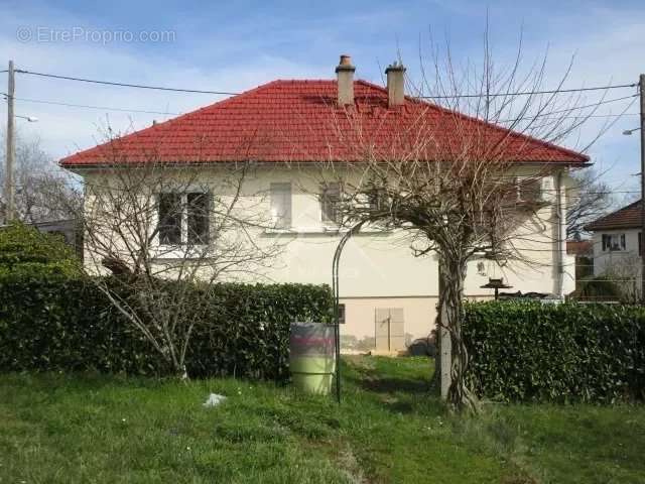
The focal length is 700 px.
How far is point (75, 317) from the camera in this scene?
10.5 meters

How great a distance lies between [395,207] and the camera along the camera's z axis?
865cm

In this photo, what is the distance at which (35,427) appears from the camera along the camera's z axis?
7.39 m

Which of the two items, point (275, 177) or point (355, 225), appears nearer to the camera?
point (355, 225)

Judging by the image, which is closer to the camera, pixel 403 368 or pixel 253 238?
pixel 403 368

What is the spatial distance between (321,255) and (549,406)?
654cm

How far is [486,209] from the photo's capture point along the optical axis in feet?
28.6

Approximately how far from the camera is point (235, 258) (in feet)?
34.6

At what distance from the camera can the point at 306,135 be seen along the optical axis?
1582 cm

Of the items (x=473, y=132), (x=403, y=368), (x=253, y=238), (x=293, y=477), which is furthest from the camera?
(x=253, y=238)

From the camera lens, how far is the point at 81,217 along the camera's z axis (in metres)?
9.45

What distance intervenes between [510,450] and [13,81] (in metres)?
20.1

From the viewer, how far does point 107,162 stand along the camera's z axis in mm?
10141

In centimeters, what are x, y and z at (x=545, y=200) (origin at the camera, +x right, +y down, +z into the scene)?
(315, -59, 986)

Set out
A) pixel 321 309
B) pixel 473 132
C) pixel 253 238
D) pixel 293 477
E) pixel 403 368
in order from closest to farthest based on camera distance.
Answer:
pixel 293 477, pixel 473 132, pixel 321 309, pixel 403 368, pixel 253 238

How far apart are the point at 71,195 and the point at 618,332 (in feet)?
26.7

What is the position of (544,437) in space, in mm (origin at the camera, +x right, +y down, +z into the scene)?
(2677, 2349, 8430)

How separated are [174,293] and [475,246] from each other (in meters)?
4.10

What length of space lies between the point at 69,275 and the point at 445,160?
19.4 ft

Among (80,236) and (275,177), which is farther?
(275,177)

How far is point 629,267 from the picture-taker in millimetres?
29672

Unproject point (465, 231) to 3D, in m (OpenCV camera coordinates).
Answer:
(1.81, -0.13, 8.87)

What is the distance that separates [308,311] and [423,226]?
8.30 ft
